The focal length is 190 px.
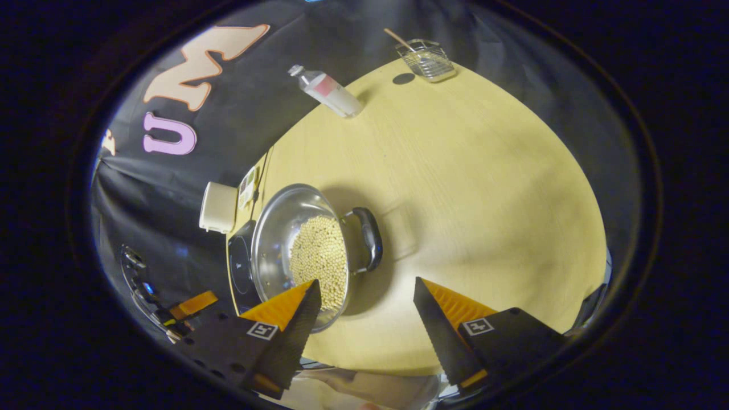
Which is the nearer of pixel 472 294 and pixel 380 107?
pixel 472 294

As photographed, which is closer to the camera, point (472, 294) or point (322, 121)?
point (472, 294)

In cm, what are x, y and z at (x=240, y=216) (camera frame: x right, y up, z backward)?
(-52.1, -2.9, -63.9)

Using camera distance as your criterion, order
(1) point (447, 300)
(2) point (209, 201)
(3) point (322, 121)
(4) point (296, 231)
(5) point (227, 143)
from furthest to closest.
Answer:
1. (2) point (209, 201)
2. (5) point (227, 143)
3. (3) point (322, 121)
4. (4) point (296, 231)
5. (1) point (447, 300)

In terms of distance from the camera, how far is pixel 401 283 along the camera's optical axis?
0.727 ft

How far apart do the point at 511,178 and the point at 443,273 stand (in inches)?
6.22

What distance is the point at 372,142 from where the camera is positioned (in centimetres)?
30.8

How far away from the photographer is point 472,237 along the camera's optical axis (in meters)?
0.185

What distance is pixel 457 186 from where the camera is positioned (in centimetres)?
20.9

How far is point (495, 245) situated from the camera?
16.6 cm

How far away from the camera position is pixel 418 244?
22.3cm

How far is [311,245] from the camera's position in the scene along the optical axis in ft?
1.106

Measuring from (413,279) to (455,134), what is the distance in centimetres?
23.7

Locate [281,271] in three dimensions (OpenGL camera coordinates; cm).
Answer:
(-17.8, -15.1, -34.2)

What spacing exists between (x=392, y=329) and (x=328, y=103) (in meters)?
0.464

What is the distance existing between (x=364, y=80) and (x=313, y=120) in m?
0.200

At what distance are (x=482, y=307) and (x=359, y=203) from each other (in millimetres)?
244

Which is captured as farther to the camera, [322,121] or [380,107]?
[322,121]

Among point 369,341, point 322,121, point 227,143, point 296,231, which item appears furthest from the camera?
point 227,143

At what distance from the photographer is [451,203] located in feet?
0.686

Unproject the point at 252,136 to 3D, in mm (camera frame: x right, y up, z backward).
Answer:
(-398, 297, -509)

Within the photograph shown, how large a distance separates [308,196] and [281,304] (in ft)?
0.738

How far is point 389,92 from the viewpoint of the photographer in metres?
0.318
